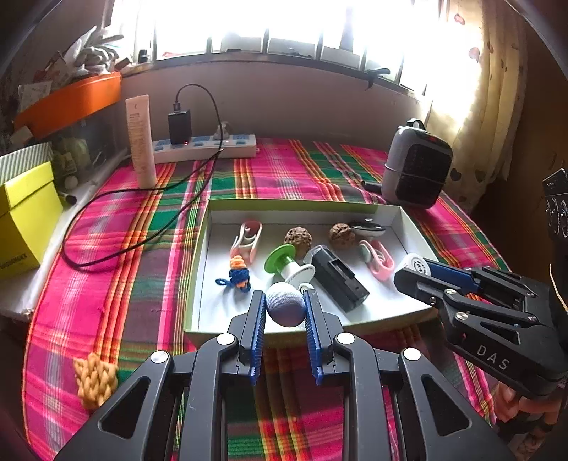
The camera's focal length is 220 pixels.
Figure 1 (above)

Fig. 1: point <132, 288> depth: 17.2 cm
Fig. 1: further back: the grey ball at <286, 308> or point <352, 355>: the grey ball at <286, 308>
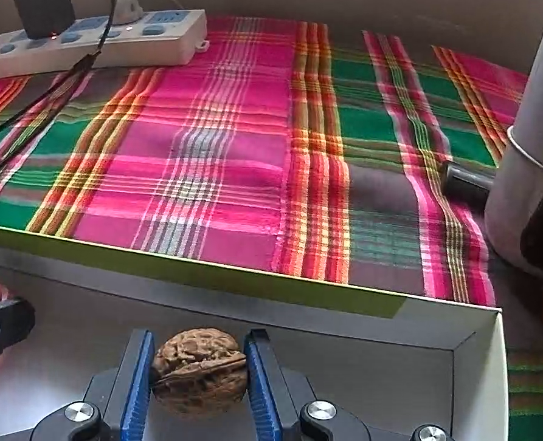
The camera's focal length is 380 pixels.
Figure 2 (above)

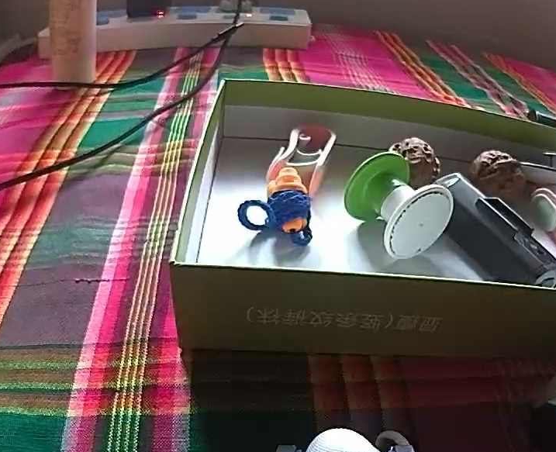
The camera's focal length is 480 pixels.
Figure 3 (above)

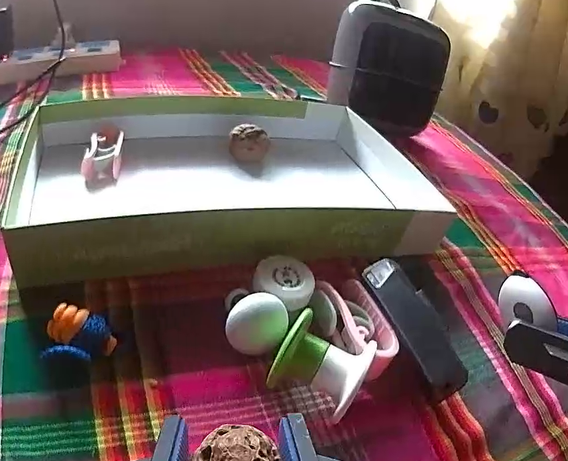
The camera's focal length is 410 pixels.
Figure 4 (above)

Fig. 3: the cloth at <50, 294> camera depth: 16.5 cm
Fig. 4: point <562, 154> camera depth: 90.4 cm
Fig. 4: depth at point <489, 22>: 69.4 cm
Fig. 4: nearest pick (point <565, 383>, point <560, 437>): point <565, 383>
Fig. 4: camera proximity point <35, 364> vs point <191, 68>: point <35, 364>
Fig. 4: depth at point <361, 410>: 15.2 cm
